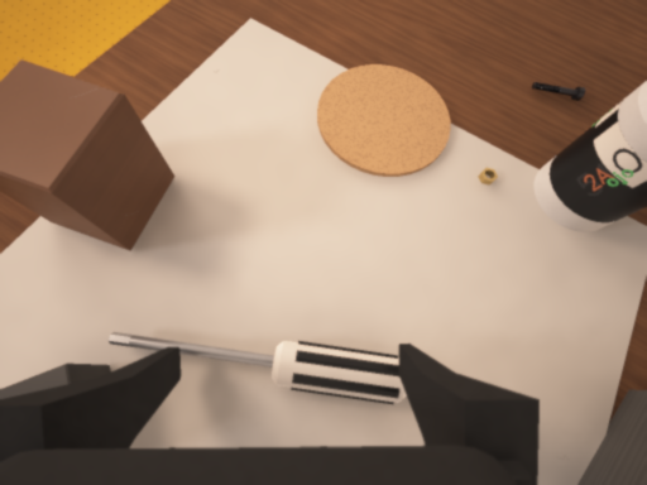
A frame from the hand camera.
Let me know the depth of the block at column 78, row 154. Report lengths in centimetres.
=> I'd estimate 13.6cm.
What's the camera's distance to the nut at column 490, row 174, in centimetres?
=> It's about 22.7cm away.
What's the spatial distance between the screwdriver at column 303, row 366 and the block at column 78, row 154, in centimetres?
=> Best guess: 12.9cm.
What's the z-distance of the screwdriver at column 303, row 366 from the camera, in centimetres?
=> Roughly 15.8cm from the viewpoint.
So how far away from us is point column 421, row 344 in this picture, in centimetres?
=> I'd estimate 18.7cm.
